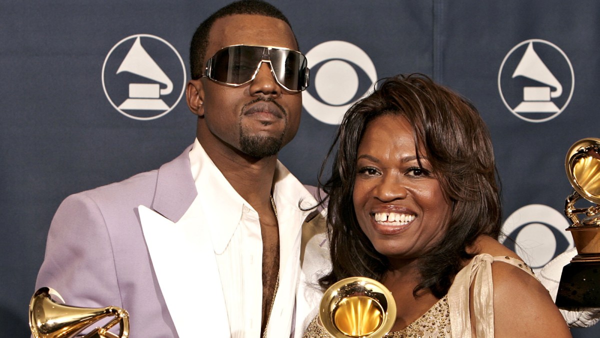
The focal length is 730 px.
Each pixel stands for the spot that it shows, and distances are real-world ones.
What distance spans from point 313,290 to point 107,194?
30.4 inches

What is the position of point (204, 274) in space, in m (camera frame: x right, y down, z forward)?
(-0.31, 0.34, 2.36)

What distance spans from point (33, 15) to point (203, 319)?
1565 mm

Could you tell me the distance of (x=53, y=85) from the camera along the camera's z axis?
306 cm

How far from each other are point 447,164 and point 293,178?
2.89 ft

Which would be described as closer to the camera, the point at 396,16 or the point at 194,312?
the point at 194,312

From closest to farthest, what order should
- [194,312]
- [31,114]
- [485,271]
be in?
[485,271], [194,312], [31,114]

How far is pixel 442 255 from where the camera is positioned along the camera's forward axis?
216 cm

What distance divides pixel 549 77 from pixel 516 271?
166 centimetres

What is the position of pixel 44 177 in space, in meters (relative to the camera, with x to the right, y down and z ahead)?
(-1.07, 0.04, 3.06)

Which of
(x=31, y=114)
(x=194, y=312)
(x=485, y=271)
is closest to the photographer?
(x=485, y=271)

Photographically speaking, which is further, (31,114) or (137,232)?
(31,114)

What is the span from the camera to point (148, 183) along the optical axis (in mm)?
2508

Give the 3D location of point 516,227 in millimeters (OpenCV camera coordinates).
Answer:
(971, 263, 3277)

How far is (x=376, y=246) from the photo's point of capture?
219cm

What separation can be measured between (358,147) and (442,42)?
1.20 meters

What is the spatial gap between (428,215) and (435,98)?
35 centimetres

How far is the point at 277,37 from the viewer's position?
8.64 ft

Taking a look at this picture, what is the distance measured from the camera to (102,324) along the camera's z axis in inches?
86.1

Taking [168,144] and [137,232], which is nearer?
[137,232]

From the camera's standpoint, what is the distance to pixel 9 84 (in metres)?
3.03

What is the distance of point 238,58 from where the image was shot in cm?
257

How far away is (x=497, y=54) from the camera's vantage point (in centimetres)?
331
